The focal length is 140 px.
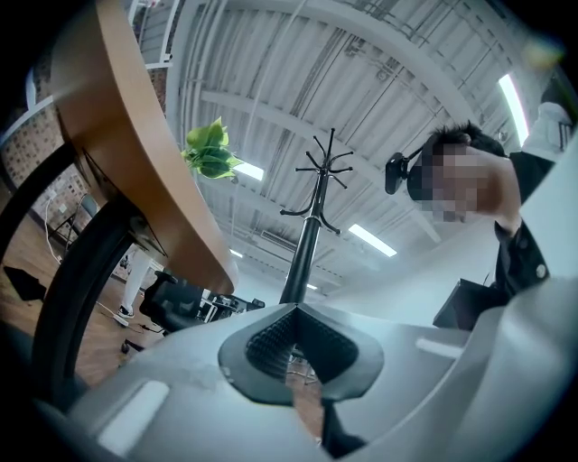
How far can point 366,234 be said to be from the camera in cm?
217.5

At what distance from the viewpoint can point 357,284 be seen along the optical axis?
4.032 meters

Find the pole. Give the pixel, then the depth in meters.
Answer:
(302, 262), 0.306 meters

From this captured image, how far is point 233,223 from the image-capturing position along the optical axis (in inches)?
133.90

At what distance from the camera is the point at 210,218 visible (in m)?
0.127

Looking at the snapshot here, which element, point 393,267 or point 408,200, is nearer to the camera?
point 408,200

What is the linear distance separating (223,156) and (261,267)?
529.2 centimetres

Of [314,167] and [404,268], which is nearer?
[314,167]

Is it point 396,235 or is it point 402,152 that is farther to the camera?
point 396,235

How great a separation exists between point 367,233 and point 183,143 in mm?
3710

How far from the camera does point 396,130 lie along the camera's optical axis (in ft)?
4.537

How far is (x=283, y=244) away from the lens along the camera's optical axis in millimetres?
3591

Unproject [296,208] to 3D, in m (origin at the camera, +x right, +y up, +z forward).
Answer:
(0.022, 0.590, 2.978)

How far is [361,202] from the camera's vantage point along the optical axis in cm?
243.8

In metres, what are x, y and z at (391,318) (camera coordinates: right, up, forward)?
(2.198, -1.905, 2.458)

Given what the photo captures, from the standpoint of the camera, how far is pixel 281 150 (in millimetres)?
2087

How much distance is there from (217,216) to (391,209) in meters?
4.523

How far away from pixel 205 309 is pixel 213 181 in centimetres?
367.1
